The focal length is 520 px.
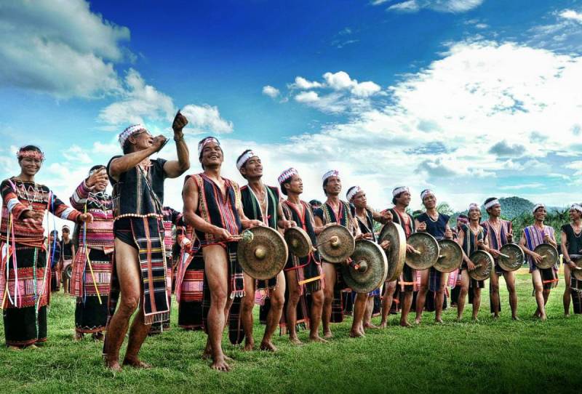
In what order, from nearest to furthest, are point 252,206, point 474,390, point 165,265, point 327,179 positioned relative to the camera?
point 474,390
point 165,265
point 252,206
point 327,179

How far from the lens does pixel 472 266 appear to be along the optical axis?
10.6 metres

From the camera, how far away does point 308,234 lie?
25.7 feet

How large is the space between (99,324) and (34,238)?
1617 millimetres

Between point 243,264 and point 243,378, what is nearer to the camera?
point 243,378

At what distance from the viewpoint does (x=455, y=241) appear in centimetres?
1034

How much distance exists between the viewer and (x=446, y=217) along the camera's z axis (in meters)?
10.7

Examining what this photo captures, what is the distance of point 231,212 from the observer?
6090 millimetres

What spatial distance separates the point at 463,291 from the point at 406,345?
401cm

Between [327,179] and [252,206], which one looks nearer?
[252,206]

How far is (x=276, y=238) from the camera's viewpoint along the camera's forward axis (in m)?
5.96

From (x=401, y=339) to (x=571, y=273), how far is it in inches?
242

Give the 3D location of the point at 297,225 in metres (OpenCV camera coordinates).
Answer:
(0.09, 0.42, 7.72)

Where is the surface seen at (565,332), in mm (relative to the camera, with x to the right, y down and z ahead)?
(4264, 2106, 8148)

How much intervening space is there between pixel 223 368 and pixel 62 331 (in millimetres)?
4874

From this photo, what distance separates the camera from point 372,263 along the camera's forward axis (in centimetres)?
795

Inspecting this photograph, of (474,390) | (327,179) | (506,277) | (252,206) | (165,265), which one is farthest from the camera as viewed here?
(506,277)

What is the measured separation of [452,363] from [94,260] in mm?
5336

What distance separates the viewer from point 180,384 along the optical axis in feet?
16.0

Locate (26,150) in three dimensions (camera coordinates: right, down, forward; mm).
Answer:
(-3647, -647, 7238)

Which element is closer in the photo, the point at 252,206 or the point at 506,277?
the point at 252,206

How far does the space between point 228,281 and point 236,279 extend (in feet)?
0.29

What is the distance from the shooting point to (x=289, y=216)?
780 cm
